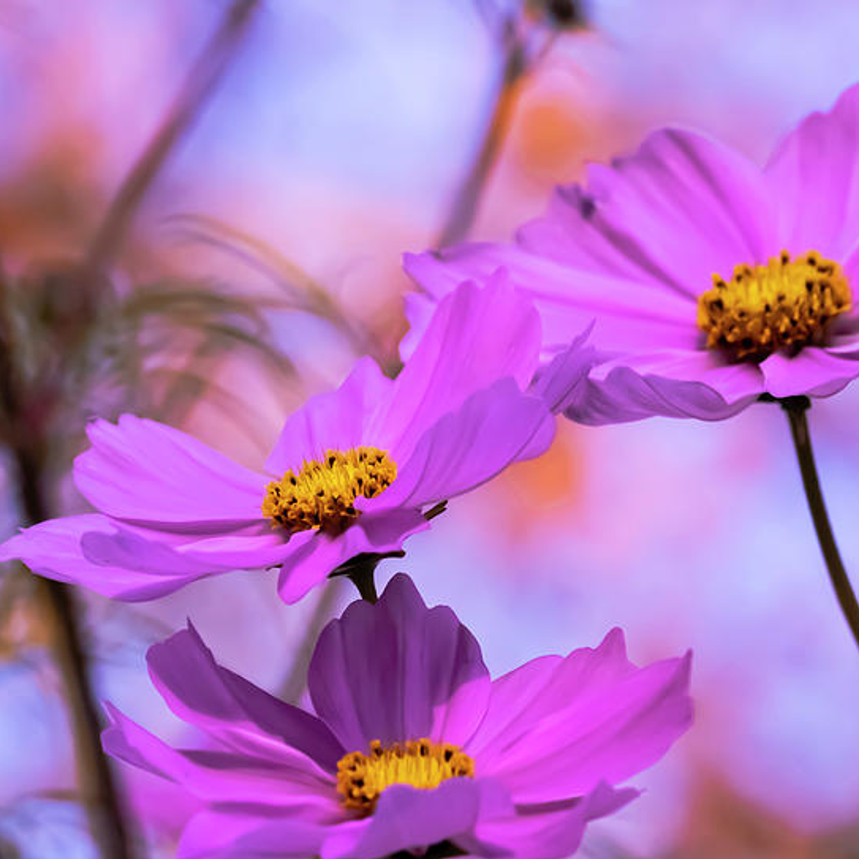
### Find which of the thin twig at (x=67, y=622) and the flower disc floret at (x=774, y=306) lies farther from the camera.
That would be the thin twig.

### depth of the pink flower head at (x=804, y=261)
It's roughly 24.1 cm from the lens.

### Determine the distance from the thin twig at (x=67, y=622) to the flower disc floret at (x=774, y=306).
roughly 11.9 cm

